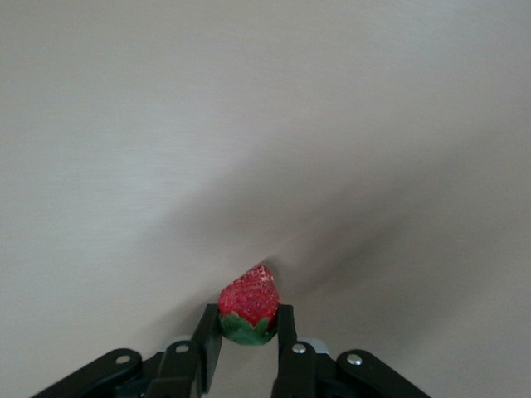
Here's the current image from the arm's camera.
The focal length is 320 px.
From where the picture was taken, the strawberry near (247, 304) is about 15 cm away.
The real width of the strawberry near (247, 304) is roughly 3 cm.
